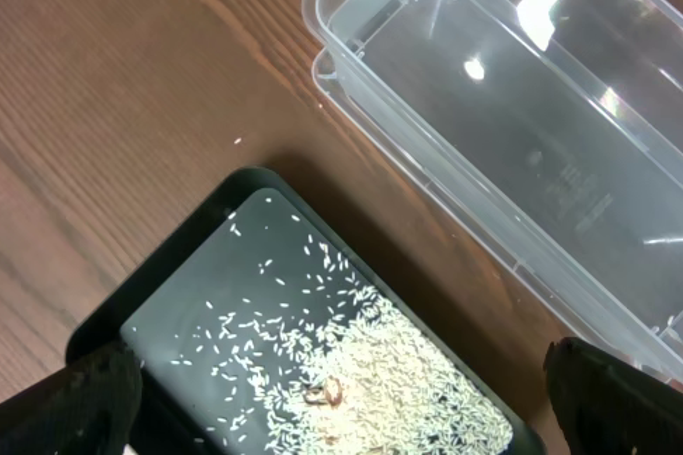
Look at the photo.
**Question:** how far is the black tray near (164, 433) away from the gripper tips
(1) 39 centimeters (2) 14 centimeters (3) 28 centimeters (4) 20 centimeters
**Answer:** 3

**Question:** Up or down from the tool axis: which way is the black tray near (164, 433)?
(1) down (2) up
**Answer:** 1

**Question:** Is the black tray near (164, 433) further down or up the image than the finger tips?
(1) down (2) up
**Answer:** 1

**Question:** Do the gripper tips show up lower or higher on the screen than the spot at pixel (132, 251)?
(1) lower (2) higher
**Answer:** 1

